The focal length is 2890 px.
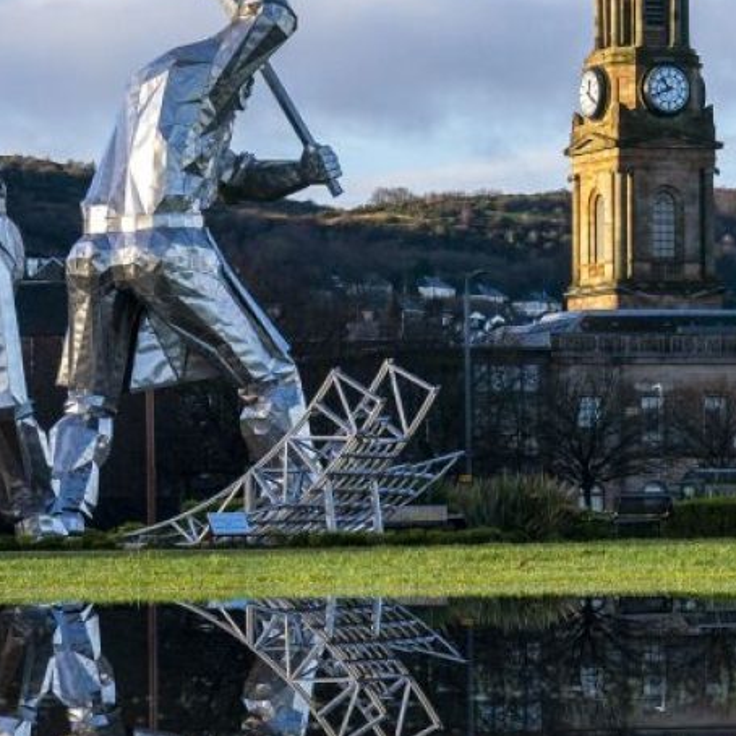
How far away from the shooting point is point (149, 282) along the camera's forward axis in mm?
34964

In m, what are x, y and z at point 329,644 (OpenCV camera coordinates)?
(-0.24, 1.78, 18.56)

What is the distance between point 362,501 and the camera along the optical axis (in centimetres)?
4225

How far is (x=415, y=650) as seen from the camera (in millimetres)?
17794

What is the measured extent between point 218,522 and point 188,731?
3004 cm

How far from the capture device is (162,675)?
15851 millimetres

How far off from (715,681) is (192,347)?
21901 millimetres

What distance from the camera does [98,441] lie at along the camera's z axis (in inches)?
1455

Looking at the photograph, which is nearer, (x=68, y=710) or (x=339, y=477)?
(x=68, y=710)

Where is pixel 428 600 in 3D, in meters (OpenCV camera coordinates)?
(0.53, 2.03, 25.17)

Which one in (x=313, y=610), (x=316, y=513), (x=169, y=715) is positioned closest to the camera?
(x=169, y=715)

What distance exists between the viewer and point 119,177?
3532cm

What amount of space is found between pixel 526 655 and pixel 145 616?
6.22m

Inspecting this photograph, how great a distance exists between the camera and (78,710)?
13.4 metres

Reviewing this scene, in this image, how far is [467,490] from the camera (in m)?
47.8

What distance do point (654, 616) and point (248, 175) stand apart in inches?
584

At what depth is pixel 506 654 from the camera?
17.4 m

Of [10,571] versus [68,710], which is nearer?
[68,710]

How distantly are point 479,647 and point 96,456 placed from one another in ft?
64.5

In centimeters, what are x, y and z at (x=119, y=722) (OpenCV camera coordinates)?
(-111, 157, 1278)

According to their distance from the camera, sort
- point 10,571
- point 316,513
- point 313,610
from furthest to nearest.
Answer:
point 316,513, point 10,571, point 313,610

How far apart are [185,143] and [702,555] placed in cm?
821

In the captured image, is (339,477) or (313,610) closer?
(313,610)
